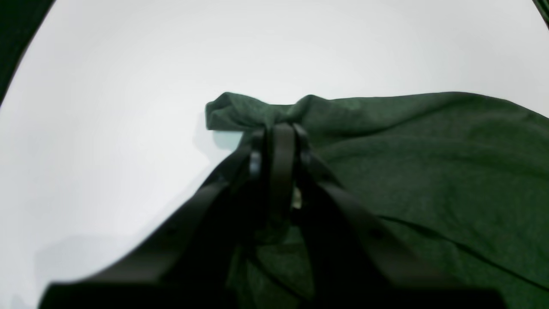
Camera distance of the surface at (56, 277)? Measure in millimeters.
~124 mm.

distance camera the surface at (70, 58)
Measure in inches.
~5.8 in.

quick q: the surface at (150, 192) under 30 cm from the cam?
Yes.

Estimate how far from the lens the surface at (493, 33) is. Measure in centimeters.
~22.5 cm.

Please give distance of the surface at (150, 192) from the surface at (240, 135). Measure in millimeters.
~64 mm.

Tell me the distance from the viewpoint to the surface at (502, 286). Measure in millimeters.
~155 mm.

